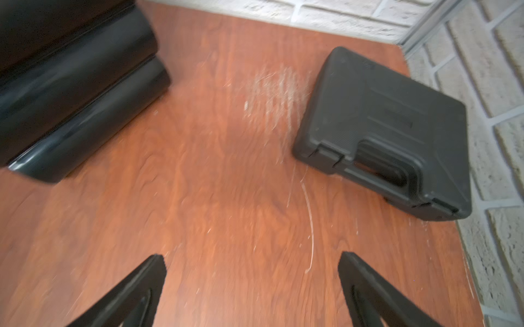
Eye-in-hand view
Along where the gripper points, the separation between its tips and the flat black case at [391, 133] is 19 centimeters.
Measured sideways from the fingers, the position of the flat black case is 19 centimeters to the right.
